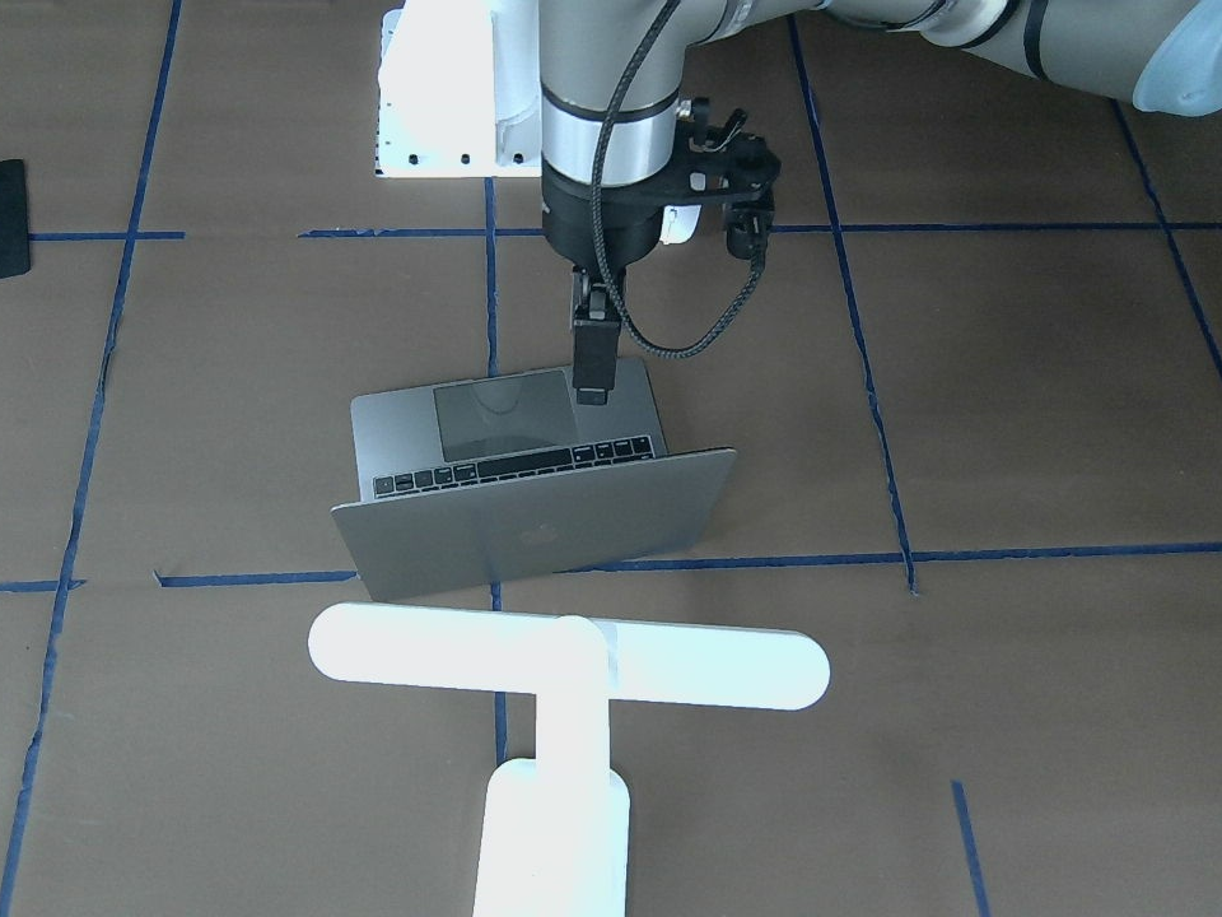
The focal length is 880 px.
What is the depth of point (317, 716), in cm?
77.6
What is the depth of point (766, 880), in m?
0.736
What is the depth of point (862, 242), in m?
1.017
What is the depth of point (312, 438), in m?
0.884
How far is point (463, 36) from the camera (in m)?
0.936
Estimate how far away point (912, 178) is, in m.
1.060
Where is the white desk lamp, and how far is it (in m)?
(554, 823), 0.423 m
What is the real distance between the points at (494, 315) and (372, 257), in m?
0.153
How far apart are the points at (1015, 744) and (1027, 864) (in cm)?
9.8
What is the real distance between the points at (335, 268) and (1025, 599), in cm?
78.7
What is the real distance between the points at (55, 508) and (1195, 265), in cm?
126.6
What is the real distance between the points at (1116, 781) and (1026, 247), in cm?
58.6
